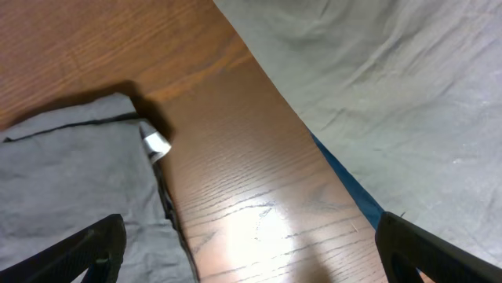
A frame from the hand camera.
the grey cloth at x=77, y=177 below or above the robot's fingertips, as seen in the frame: above
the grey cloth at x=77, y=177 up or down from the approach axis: down
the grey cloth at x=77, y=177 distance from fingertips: 34.7 cm
